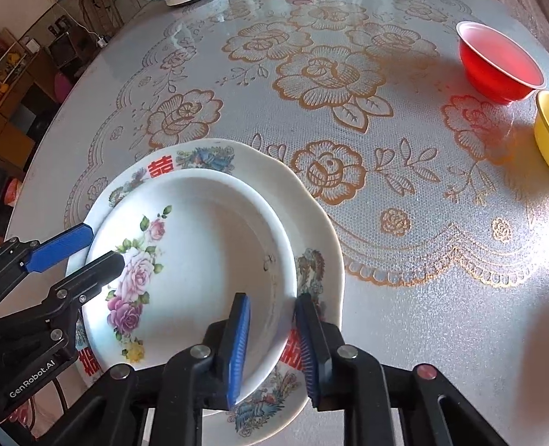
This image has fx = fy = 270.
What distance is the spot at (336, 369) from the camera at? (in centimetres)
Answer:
Roughly 7.3 centimetres.
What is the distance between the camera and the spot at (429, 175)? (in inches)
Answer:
Roughly 7.0 inches.
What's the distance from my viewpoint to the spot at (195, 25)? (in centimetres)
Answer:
Roughly 34.2 centimetres.
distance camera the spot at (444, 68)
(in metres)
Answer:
Roughly 0.216 metres.
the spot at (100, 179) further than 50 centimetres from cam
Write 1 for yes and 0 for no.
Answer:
0
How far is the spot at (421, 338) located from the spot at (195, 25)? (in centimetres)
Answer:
Roughly 50.8 centimetres.
